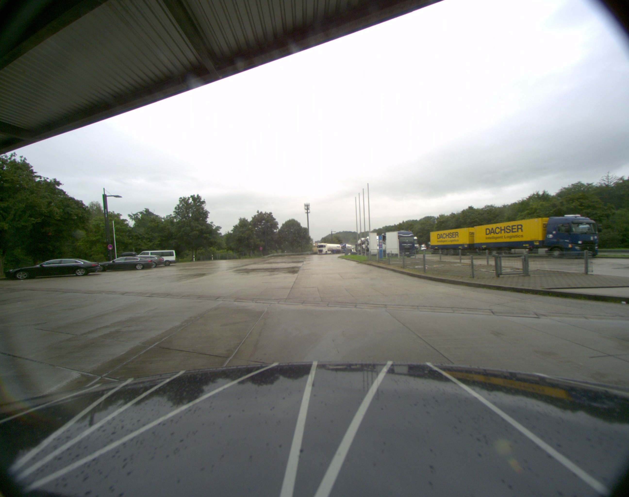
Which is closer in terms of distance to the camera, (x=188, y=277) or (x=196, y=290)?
(x=196, y=290)

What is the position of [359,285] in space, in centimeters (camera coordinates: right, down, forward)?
(189, 151, 958)

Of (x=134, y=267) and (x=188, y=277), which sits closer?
(x=188, y=277)

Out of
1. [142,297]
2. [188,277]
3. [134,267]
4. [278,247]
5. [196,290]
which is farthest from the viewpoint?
[278,247]

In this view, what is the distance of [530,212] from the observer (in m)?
37.5

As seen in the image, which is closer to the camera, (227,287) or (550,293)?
(550,293)

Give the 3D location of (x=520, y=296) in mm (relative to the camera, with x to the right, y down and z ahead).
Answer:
(6257, 1400, 6753)

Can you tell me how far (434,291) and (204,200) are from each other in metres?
47.0

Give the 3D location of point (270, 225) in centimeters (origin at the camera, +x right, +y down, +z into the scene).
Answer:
(-1252, -700, 6083)

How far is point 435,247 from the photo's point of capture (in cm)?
3702

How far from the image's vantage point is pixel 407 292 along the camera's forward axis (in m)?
8.02

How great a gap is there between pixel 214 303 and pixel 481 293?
351 inches

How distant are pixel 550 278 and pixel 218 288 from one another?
13.8m

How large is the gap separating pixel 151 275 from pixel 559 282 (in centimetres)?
2353

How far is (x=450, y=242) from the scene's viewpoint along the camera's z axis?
3368cm

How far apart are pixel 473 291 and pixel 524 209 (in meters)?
45.4

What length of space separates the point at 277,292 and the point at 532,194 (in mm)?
53444

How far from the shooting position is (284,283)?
10927 millimetres

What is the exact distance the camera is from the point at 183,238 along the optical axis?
136 ft

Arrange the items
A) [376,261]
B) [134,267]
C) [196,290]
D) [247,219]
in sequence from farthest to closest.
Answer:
[247,219] → [134,267] → [376,261] → [196,290]

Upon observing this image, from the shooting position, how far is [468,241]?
3046cm

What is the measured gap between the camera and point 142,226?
39.4 metres

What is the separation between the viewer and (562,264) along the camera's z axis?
868cm
